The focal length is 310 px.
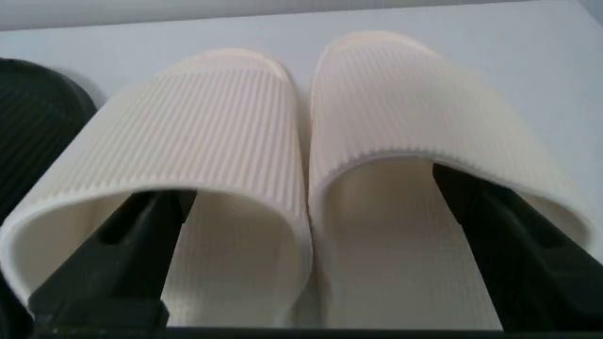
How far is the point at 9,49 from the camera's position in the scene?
243mm

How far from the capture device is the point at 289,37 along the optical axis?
9.79 inches

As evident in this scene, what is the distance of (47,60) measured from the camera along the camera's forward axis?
0.797ft

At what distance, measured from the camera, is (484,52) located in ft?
0.888

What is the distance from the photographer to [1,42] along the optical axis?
0.243 m

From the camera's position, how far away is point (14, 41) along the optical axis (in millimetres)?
243

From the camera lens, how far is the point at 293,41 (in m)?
0.248

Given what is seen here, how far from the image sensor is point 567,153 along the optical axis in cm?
20.1
